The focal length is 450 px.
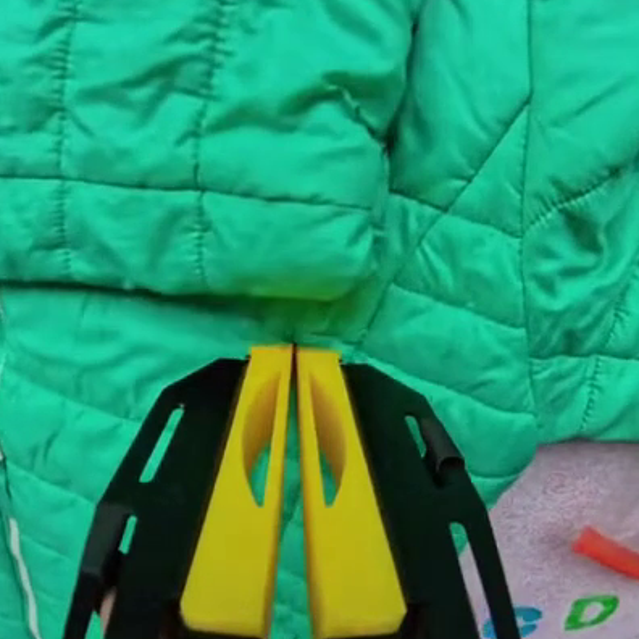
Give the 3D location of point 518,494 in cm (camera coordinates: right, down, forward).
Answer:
(8.7, 7.5, 17.8)

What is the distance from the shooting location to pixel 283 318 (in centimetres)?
12.9

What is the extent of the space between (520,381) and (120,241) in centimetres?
11.6

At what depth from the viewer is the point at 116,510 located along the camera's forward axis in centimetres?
6.8

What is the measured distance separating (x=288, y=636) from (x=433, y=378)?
152mm

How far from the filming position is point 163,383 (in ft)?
0.448

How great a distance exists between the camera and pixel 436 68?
9.3cm

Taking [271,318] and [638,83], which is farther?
[271,318]

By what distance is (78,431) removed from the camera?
0.480 feet

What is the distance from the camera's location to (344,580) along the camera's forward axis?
6.2 centimetres

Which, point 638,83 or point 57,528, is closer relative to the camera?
point 638,83

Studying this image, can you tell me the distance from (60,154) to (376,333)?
4.00 inches

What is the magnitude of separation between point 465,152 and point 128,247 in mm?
90

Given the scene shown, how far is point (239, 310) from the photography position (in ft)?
0.427

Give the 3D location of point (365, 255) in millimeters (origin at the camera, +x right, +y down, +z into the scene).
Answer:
(11, -15, 108)

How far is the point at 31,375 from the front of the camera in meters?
0.143

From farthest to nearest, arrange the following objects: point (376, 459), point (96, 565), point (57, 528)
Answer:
point (57, 528) → point (376, 459) → point (96, 565)

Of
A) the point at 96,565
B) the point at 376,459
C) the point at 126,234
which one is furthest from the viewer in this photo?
the point at 126,234

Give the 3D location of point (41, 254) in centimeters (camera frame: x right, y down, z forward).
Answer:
(-8.4, -2.1, 12.1)

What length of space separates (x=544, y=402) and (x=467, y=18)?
0.341 feet

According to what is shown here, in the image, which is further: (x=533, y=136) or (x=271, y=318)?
(x=271, y=318)

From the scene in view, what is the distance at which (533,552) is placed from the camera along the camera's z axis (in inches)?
7.53

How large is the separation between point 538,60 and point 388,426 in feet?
0.272
